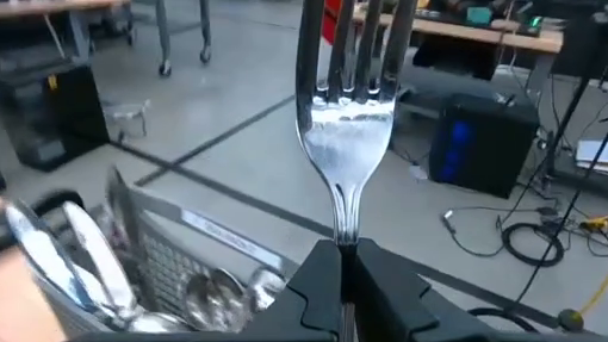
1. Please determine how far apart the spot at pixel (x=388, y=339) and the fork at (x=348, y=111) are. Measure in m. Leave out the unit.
0.06
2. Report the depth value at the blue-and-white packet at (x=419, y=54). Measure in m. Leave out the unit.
no blue-and-white packet visible
